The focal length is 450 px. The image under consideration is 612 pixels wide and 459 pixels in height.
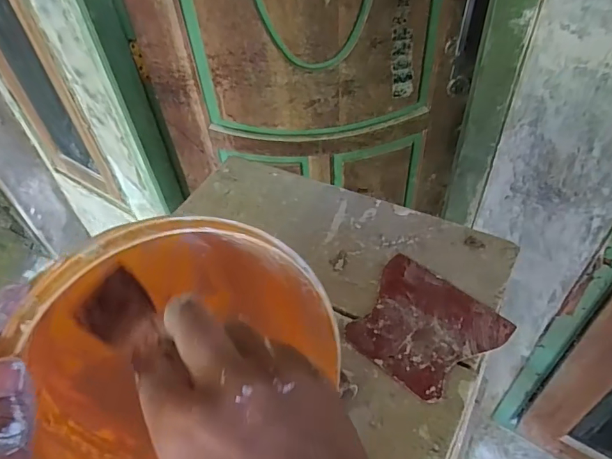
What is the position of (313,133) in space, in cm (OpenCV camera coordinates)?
(1.9, -25.1, 116.4)

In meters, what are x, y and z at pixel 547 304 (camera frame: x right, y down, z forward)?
(0.350, 0.109, 0.648)

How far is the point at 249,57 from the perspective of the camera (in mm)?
1004

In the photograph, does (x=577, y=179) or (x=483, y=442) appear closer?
(x=577, y=179)

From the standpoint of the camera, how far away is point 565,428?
0.803 meters

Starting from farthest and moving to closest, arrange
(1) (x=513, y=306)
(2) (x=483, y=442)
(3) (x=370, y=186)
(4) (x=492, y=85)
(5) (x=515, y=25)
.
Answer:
(3) (x=370, y=186), (2) (x=483, y=442), (1) (x=513, y=306), (4) (x=492, y=85), (5) (x=515, y=25)

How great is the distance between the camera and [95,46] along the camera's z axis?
3.025 ft

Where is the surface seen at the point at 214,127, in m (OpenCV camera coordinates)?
(-0.232, -0.258, 1.132)

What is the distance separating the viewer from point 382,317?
0.391 meters

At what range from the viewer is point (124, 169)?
124.1 cm

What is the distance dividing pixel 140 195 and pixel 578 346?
1135mm

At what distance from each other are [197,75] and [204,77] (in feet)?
0.058

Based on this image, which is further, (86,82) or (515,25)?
(86,82)

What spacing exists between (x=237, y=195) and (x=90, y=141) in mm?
970

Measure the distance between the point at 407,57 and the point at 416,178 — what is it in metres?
0.378

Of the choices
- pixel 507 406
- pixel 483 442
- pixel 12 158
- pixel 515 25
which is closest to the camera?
pixel 515 25

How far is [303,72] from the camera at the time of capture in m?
1.033

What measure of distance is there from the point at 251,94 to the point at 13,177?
3.354 feet

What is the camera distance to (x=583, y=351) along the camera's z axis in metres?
0.663

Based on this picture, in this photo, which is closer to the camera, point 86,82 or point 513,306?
point 513,306

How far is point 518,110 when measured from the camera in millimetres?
491

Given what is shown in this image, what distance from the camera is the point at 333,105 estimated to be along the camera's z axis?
110.3 cm

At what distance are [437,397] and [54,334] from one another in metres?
0.287
